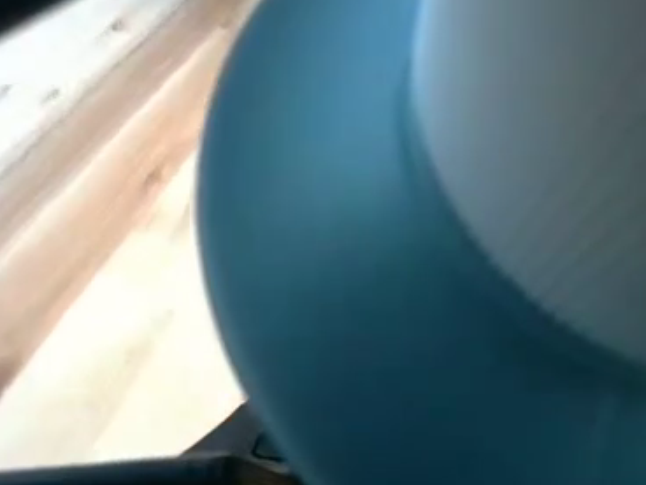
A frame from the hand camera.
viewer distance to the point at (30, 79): 360 millimetres.
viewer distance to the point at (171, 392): 241 millimetres.
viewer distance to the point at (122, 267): 279 millimetres.
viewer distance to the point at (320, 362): 62 millimetres.
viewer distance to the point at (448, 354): 61 millimetres.
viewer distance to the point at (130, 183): 312 millimetres.
